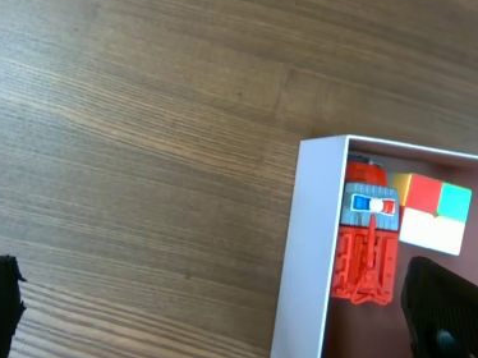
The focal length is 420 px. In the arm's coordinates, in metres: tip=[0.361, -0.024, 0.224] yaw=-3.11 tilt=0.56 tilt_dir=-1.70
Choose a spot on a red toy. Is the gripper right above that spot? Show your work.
Red toy: at (366, 251)
Going straight down, the gripper lands at: (183, 200)
Error right in the picture ≈ 0.117 m
Error up in the picture ≈ -0.028 m
Picture right, in the arm's axes = (cos(yaw), sin(yaw)) = (cos(-3.11), sin(-3.11)) = (-1.000, -0.032)
Picture up, in the arm's axes = (-sin(yaw), cos(yaw)) = (0.032, -1.000)
Move = error right × picture right + error up × picture up = 0.117 × (-1.000, -0.032) + (-0.028) × (0.032, -1.000) = (-0.118, 0.024) m
New position = tip + move = (0.361, -0.024) + (-0.118, 0.024) = (0.243, 0.000) m
Distance to move = √((-0.118)² + 0.024²) = 0.120 m
Lined up (within 0.02 m)? 0.120 ≥ 0.02, so no
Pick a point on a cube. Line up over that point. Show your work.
Cube: at (432, 212)
Going straight down, the gripper lands at: (183, 200)
Error right in the picture ≈ 0.179 m
Error up in the picture ≈ -0.006 m
Picture right, in the arm's axes = (cos(yaw), sin(yaw)) = (cos(-3.11), sin(-3.11)) = (-1.000, -0.032)
Picture up, in the arm's axes = (-sin(yaw), cos(yaw)) = (0.032, -1.000)
Move = error right × picture right + error up × picture up = 0.179 × (-1.000, -0.032) + (-0.006) × (0.032, -1.000) = (-0.179, 0.000) m
New position = tip + move = (0.361, -0.024) + (-0.179, 0.000) = (0.182, -0.024) m
Distance to move = √((-0.179)² + 0.000²) = 0.179 m
Lined up before the move (within 0.02 m)? 0.179 ≥ 0.02, so no
